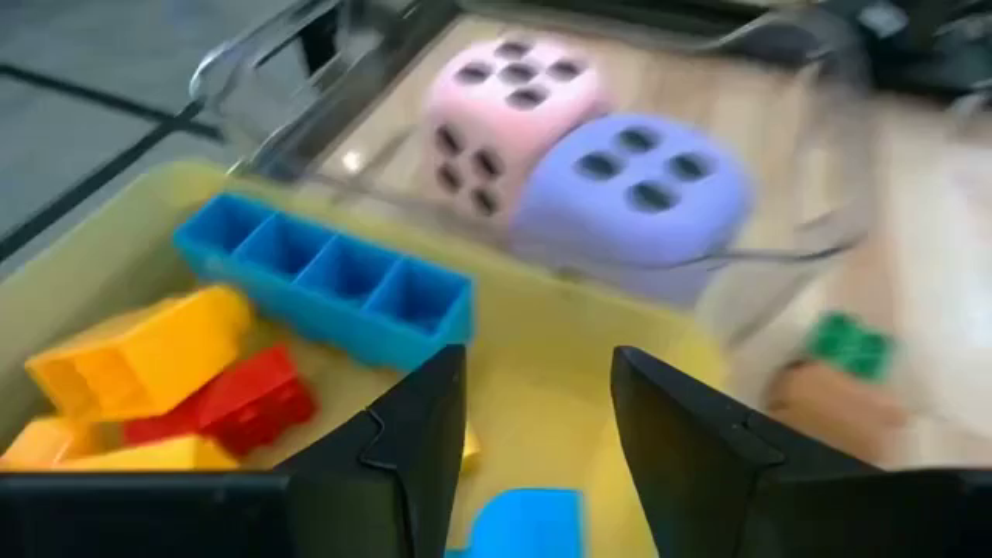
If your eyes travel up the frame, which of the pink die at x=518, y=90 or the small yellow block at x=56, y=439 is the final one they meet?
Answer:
the pink die
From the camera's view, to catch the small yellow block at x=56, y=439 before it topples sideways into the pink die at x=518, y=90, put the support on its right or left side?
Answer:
right
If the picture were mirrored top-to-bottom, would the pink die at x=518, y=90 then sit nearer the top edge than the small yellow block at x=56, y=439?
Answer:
no
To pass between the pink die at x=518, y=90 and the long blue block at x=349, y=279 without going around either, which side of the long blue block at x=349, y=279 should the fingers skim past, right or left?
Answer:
right
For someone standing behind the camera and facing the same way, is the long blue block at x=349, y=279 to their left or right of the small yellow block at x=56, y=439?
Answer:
right
